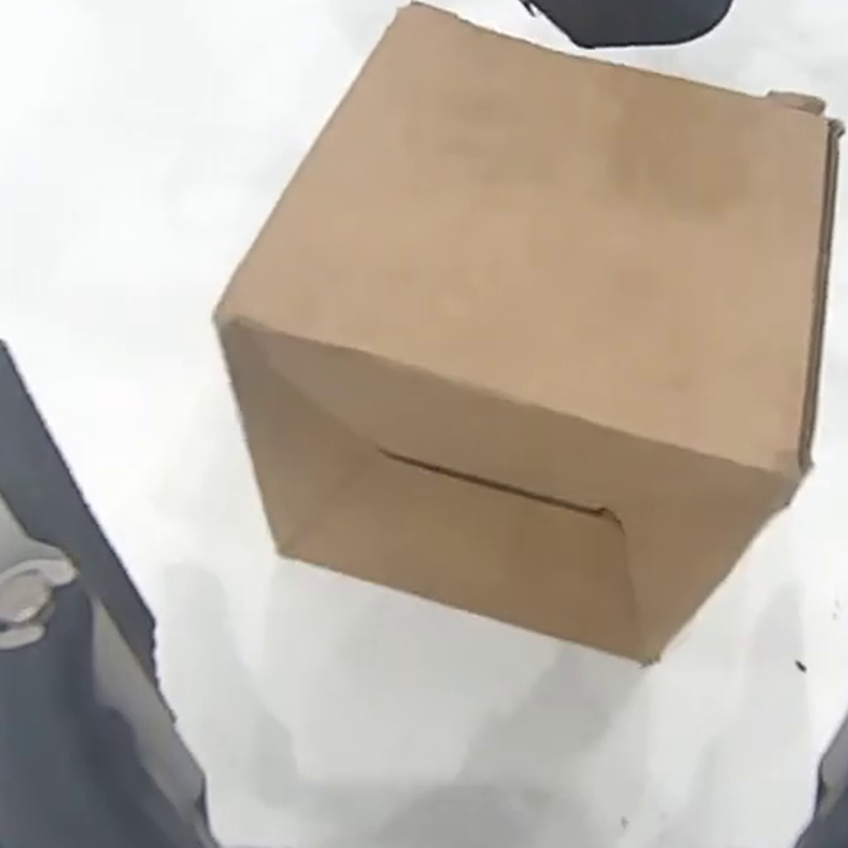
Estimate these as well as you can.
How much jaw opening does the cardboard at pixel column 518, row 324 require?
8 cm
